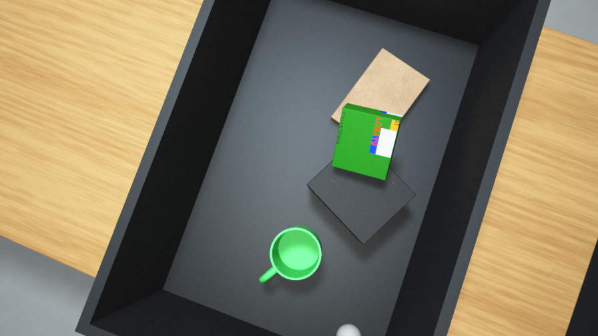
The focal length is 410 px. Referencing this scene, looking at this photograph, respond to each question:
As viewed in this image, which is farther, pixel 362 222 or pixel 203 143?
pixel 203 143

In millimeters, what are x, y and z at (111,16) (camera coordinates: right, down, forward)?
(-346, -281, 754)

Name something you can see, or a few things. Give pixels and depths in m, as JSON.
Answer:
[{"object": "box", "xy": [360, 199], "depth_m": 0.590}, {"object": "mug", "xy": [294, 254], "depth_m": 0.679}]

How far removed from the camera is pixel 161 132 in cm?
49.5

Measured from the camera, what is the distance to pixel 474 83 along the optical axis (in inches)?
25.38

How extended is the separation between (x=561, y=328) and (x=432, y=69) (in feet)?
1.538

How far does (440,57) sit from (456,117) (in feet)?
0.357

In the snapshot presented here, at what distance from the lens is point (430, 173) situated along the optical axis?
68.4cm

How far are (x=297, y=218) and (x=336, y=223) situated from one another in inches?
2.59

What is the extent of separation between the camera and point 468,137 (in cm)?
57.8

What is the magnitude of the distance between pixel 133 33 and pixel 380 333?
2.236 feet

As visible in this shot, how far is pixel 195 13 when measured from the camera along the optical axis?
744 mm

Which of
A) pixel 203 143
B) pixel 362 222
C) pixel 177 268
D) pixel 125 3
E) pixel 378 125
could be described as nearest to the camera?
pixel 378 125

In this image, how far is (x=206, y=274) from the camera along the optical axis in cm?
68.8

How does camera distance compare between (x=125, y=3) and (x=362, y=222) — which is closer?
(x=362, y=222)

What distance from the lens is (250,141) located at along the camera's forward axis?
0.709m

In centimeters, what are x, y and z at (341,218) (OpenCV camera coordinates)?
(6.1, 7.3, 58.9)

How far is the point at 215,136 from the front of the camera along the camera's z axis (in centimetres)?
68.8
